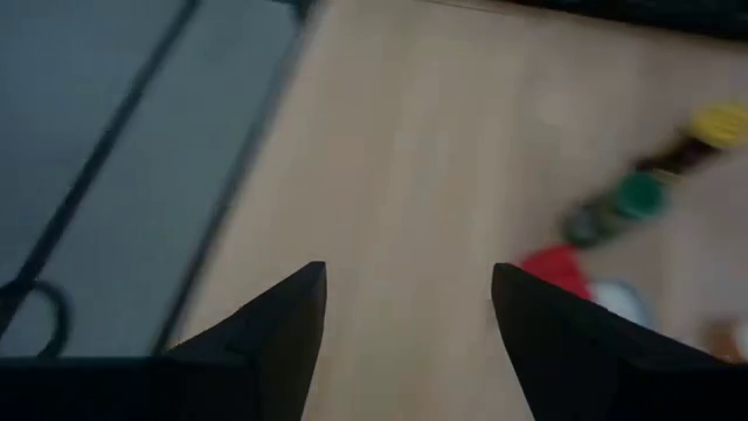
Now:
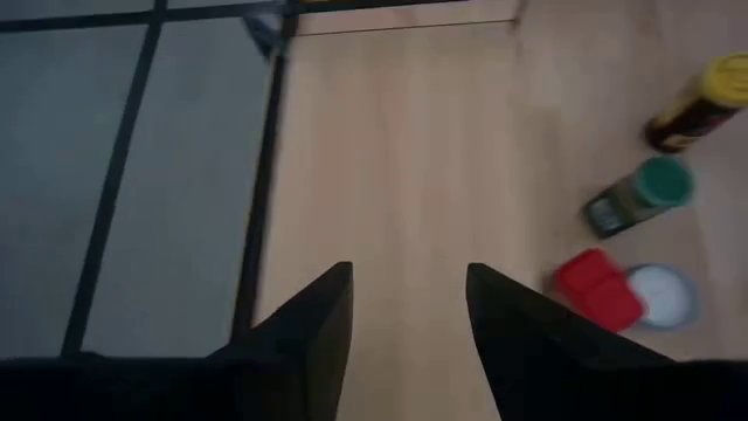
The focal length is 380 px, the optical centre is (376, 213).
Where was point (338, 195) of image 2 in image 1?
[337, 129]
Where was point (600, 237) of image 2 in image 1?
[572, 248]
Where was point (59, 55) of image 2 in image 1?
out of view
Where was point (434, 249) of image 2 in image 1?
[414, 194]
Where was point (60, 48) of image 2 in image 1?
out of view
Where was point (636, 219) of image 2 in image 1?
[608, 228]
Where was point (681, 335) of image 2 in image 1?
hidden
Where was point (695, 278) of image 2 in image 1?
[652, 305]
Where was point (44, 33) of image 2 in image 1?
out of view
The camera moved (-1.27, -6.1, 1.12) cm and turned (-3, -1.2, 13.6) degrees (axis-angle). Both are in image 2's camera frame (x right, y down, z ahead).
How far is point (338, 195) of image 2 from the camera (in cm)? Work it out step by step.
In image 1: (337, 129)
Lens distortion: small
With the camera's turn undone = (337, 129) rotated by (3, 1.2, -13.6) degrees = (323, 119)
Shift in y = 119 - 195 = -76 px
Pixels from centre = 119 - 213 = -94 px
Depth = (focal length * move down - pixels from centre * move ahead) / shift = (380 * (-6.1) - (-94) * 1.12) / (-76) = (-2318 - (-105.28)) / (-76) = -2212.72 / (-76) = 29.1 cm
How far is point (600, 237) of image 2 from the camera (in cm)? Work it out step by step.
In image 1: (572, 248)
Lens distortion: small
With the camera's turn undone = (572, 248) rotated by (3, 1.2, -13.6) degrees = (582, 180)
Shift in y = 180 - 237 = -57 px
Pixels from centre = 180 - 213 = -33 px
Depth = (focal length * move down - pixels from centre * move ahead) / shift = (380 * (-6.1) - (-33) * 1.12) / (-57) = (-2318 - (-36.96)) / (-57) = -2281.04 / (-57) = 40.0 cm
